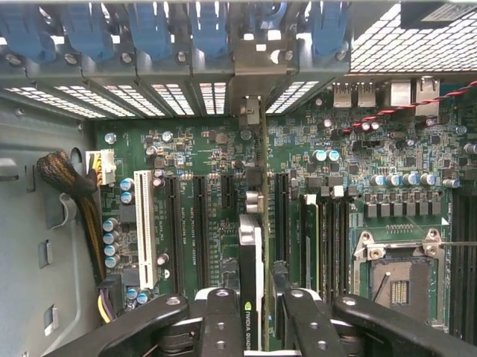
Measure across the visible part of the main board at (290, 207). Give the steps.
Physical size ≈ 27.6 cm
Edge pixels: (101, 200), (452, 213)
Apparent size = sqrt((452 - 101)^2 + (213 - 200)^2) = 351 px
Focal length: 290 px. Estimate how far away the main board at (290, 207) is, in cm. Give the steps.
Depth = focal length * physical size / apparent size = 290 * 27.6 / 351 = 22.8 cm
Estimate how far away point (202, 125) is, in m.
0.219
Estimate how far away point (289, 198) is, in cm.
22.4
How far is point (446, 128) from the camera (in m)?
0.230
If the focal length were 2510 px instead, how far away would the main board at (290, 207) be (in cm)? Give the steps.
Depth = focal length * physical size / apparent size = 2510 * 27.6 / 351 = 197.4 cm
